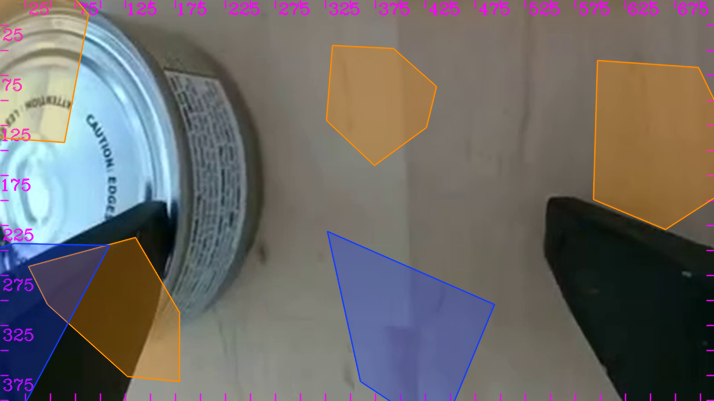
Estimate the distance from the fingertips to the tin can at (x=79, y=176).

0.057m.

